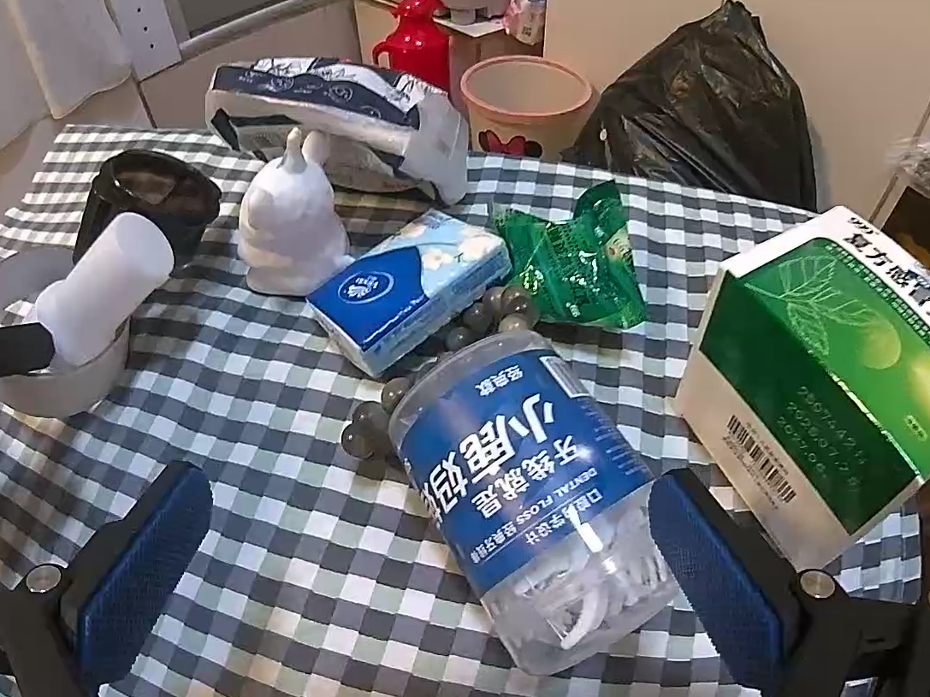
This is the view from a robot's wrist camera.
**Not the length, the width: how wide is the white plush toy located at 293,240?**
0.041 m

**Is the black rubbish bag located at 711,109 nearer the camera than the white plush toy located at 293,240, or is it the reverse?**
the white plush toy

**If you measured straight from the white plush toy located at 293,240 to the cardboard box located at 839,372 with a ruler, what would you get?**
0.205 m

